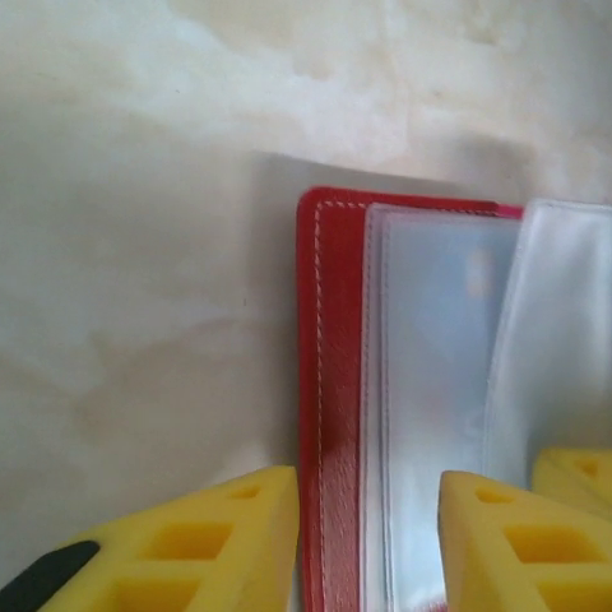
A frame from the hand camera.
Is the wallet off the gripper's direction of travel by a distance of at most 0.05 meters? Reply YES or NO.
YES
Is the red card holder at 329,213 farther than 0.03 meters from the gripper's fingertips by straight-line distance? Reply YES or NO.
YES
